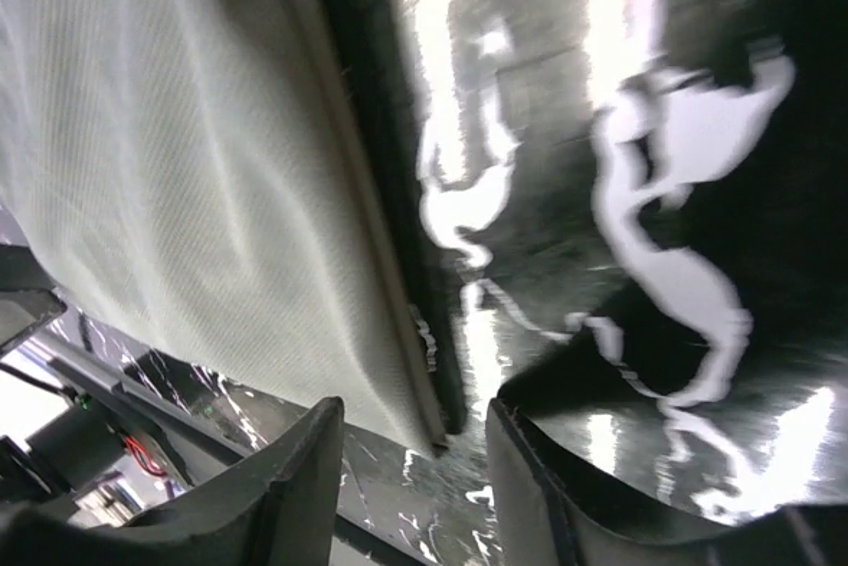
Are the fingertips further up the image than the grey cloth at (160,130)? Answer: no
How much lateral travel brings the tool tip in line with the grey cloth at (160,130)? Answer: left: 6.7 cm
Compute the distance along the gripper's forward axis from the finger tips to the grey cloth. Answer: 5.6 cm
